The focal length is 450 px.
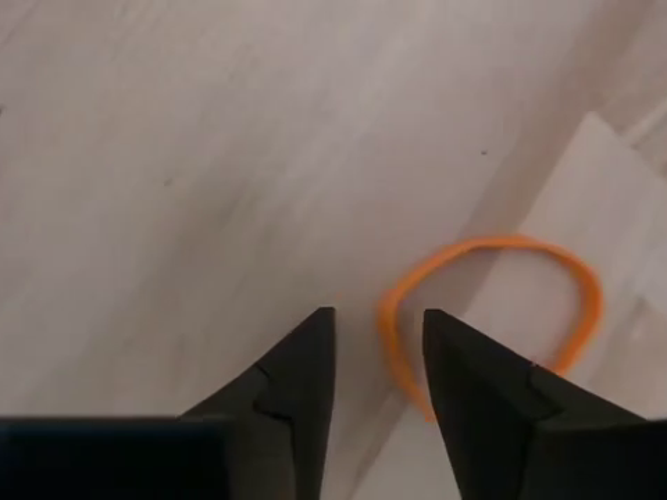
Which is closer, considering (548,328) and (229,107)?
(229,107)

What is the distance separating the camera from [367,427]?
111 millimetres

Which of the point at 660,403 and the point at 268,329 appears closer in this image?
the point at 268,329

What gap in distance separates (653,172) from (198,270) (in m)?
0.13

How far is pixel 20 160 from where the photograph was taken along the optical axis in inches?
3.64

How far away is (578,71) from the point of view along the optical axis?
4.85 inches

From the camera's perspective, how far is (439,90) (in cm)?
11.4

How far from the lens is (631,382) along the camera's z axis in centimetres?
13.0

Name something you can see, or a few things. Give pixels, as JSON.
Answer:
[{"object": "thin orange rubber band", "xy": [489, 313]}]

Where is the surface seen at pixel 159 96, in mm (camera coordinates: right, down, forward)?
(-38, -33, 98)

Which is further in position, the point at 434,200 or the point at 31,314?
the point at 434,200

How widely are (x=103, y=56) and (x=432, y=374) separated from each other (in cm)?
9.7

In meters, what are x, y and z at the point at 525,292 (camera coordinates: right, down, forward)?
(0.052, 0.012, 0.121)

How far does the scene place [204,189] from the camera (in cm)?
10.1

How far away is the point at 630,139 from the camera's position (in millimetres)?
128

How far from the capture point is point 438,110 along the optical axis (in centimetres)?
11.4

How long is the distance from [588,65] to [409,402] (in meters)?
0.10

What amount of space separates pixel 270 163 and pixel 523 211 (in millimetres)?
68
